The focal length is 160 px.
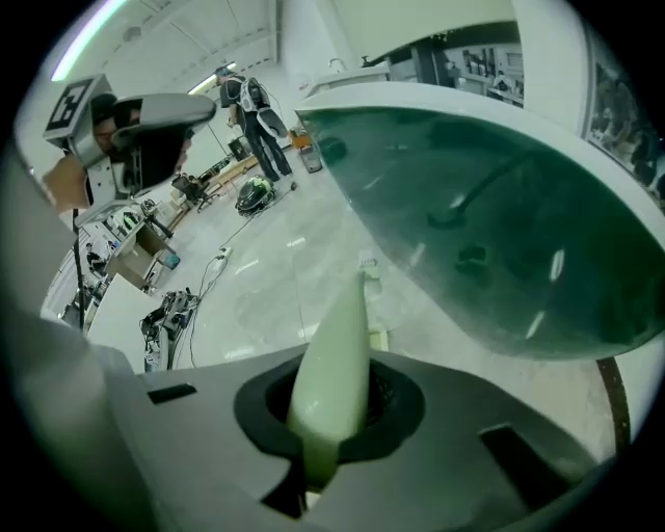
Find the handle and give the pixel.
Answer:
(337, 342)

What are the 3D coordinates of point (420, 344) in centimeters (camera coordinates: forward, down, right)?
(41.3, 25.4, 27.0)

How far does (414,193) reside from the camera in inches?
9.72

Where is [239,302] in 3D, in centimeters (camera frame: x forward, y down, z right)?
(77.5, 22.4, -51.4)

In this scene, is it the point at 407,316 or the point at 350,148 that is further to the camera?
the point at 407,316

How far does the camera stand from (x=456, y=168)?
5.64 inches

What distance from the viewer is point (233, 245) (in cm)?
121.6

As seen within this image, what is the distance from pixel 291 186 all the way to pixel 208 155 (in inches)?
213.13

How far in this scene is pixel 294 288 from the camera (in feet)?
2.344

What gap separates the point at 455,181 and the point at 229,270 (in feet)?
4.087

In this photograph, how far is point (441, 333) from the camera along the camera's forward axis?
408 millimetres

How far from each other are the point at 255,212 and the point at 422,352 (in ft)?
5.495

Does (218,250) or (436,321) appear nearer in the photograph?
(436,321)

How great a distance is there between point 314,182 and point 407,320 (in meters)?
1.496

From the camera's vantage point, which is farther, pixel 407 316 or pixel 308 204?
pixel 308 204

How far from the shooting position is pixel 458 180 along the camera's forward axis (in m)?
0.152

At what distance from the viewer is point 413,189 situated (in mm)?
242

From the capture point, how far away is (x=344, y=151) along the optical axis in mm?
340
